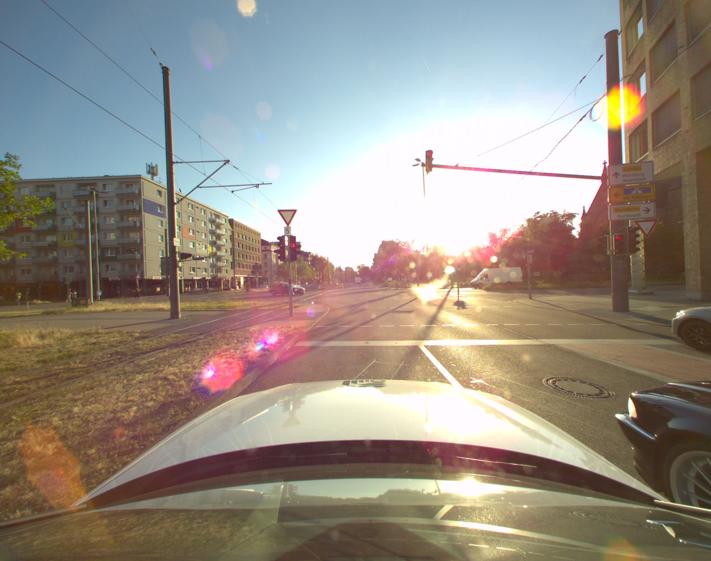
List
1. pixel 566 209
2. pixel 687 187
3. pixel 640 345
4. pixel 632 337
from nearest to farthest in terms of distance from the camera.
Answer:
pixel 640 345 → pixel 632 337 → pixel 687 187 → pixel 566 209

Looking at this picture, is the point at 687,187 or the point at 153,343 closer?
the point at 153,343

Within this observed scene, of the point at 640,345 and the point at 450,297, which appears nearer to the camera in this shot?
the point at 640,345

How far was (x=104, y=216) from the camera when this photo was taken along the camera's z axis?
152ft

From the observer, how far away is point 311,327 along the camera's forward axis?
28.3 ft

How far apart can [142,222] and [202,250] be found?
16946mm

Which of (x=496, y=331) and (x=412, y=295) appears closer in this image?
(x=496, y=331)

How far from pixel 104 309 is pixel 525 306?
24.7 meters

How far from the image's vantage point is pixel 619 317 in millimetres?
10003

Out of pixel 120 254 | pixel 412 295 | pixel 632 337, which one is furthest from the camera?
pixel 120 254

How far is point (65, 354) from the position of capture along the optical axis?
6.13 metres

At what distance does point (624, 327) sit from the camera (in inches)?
319

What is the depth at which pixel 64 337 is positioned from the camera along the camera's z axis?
8.00 metres

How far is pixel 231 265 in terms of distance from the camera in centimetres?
7717

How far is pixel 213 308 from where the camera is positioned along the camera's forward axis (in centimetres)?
1544

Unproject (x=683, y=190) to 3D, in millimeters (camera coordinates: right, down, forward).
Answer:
(15789, -4259, 13000)

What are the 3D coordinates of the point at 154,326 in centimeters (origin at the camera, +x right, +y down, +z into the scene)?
(-771, 177, 994)

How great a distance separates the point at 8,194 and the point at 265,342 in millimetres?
7569

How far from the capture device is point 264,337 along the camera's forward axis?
6973mm

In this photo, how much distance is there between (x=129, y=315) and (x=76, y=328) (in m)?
3.70

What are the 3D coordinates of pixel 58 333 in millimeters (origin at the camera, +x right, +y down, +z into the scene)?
(-9454, 1694, 8339)

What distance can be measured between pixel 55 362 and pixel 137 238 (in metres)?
51.5

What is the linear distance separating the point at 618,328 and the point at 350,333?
807cm
